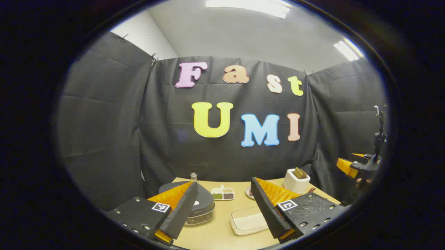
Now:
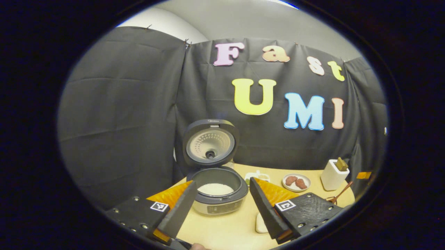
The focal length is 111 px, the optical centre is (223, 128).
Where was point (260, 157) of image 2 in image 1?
[222, 174]
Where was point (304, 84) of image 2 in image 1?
[260, 104]
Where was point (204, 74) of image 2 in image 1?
[165, 96]
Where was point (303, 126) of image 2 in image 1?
[259, 143]
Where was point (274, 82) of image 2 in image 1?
[231, 105]
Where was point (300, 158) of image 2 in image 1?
[260, 171]
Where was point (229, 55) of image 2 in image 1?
[191, 76]
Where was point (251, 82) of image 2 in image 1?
[210, 105]
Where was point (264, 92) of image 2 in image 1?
[221, 115]
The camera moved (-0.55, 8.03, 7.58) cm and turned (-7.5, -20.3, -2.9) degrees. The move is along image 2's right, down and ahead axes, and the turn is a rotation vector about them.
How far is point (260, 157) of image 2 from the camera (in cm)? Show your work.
Match in image 1: (222, 174)
Lens distortion: too large to triangulate
Depth ~ 86.7 cm
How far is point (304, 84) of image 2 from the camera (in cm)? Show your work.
Match in image 1: (260, 104)
Lens distortion: too large to triangulate
Depth ~ 67.9 cm
